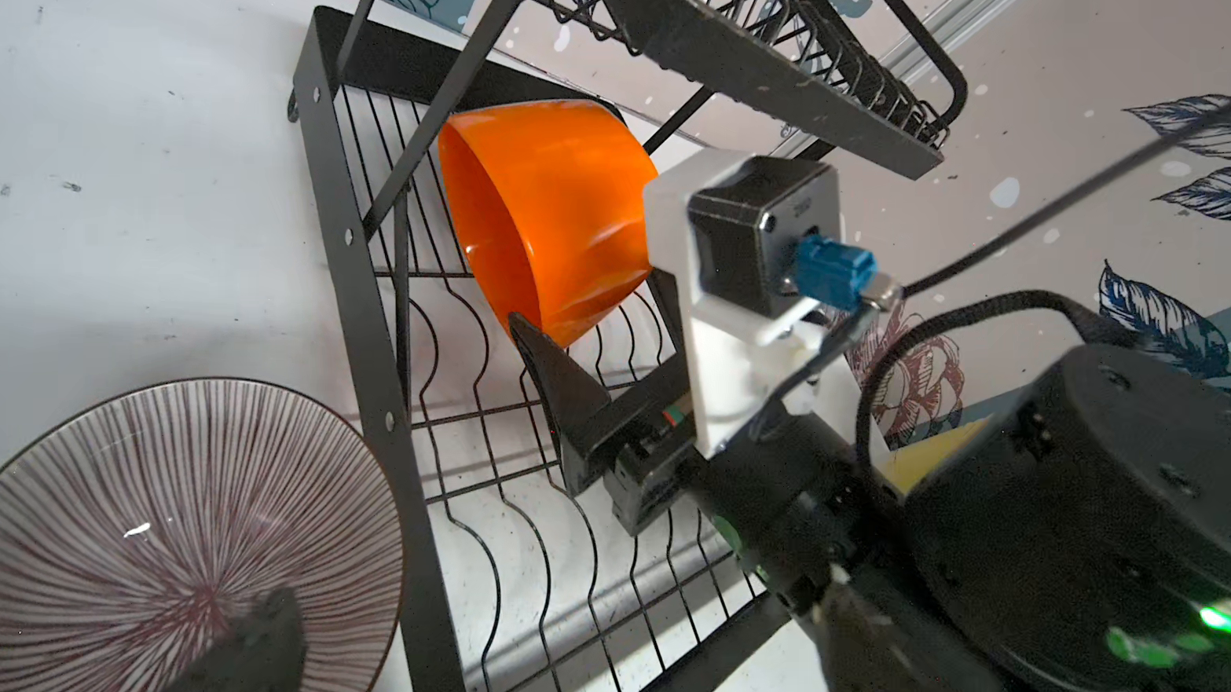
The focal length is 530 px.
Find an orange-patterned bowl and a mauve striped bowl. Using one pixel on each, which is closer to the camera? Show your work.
Orange-patterned bowl: at (547, 169), depth ≈ 22.4 cm
Mauve striped bowl: at (207, 492), depth ≈ 19.0 cm
Depths: 19.0 < 22.4
Closer: mauve striped bowl
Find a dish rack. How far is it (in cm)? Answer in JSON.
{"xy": [599, 630], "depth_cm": 30.2}
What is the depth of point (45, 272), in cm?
24.1
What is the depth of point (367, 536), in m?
0.19
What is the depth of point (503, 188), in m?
0.21
